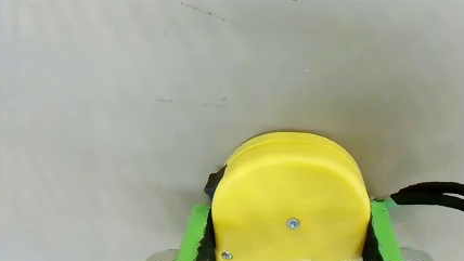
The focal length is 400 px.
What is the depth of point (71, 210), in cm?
16.8
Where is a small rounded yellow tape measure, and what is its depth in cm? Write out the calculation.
Location: (291, 199)
Opposite edges: (213, 205), (369, 205)
Apparent size = 369 − 213 = 156 px
Real size ≈ 5.1 cm
Distance = focal length × real size ÷ apparent size = 400 × 5.1 ÷ 156 = 13.1 cm
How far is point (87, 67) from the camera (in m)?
0.142
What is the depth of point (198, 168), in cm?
15.4
